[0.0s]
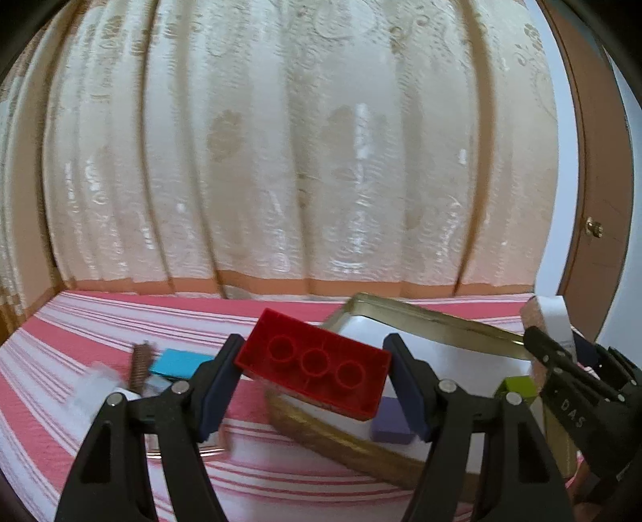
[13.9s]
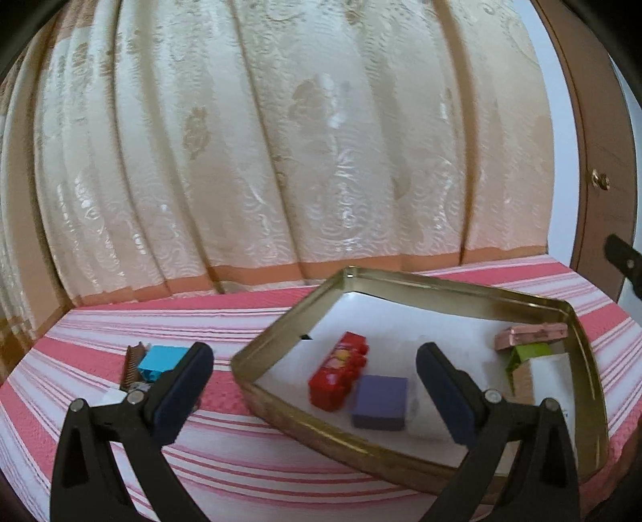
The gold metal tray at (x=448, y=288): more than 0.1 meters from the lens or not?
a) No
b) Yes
b) Yes
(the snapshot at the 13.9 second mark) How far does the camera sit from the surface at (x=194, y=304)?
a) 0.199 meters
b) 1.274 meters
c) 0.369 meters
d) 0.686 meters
c) 0.369 meters
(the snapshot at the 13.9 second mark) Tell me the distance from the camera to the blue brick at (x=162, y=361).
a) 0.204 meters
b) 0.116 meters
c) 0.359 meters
a) 0.204 meters
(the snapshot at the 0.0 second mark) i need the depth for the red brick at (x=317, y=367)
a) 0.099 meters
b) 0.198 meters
a) 0.099 meters
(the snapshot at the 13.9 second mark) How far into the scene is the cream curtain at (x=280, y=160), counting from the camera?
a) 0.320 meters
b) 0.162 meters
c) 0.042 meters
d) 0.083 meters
a) 0.320 meters
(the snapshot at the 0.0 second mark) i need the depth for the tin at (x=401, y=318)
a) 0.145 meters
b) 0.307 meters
b) 0.307 meters
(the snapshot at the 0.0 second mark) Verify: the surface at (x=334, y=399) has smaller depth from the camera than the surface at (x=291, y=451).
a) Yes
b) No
a) Yes
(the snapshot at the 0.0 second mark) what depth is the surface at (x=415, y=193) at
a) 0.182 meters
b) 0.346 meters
b) 0.346 meters
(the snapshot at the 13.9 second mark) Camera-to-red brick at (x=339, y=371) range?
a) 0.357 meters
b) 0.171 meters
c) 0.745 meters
b) 0.171 meters
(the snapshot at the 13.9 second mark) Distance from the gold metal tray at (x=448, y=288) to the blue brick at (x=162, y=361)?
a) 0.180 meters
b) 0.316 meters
b) 0.316 meters
